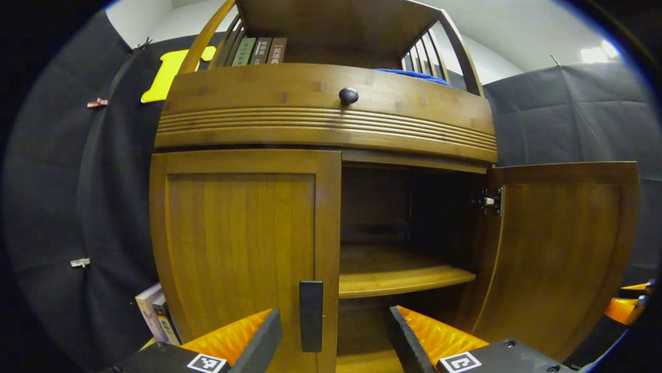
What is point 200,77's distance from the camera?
285 mm

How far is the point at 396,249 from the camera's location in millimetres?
551

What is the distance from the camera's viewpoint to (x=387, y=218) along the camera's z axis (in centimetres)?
67.3

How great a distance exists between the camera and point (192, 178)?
270mm

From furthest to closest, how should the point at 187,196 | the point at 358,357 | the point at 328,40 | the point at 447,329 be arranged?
the point at 328,40 → the point at 358,357 → the point at 187,196 → the point at 447,329

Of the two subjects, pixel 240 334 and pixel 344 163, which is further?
pixel 344 163

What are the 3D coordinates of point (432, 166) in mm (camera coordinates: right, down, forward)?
(155, -37, 320)

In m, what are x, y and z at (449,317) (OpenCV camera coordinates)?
(0.268, 0.327, 0.370)

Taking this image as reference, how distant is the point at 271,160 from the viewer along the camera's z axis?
28.7cm

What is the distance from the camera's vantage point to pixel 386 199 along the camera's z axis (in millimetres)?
677

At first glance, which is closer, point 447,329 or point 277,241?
point 447,329

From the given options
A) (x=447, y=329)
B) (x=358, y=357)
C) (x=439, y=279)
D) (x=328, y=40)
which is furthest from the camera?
(x=328, y=40)

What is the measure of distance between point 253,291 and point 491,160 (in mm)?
454

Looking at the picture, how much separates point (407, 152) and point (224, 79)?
0.311 m

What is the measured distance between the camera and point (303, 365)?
0.278 m

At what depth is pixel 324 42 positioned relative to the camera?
0.688m

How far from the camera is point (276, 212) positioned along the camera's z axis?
0.287m

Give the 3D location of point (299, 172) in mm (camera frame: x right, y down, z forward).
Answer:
(-42, -21, 292)

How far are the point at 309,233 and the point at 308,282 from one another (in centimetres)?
7.5

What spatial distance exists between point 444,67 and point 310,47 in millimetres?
516

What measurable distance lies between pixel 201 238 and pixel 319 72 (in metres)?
0.326

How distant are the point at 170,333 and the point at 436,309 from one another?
27.55 inches

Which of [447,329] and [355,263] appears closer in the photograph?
[447,329]
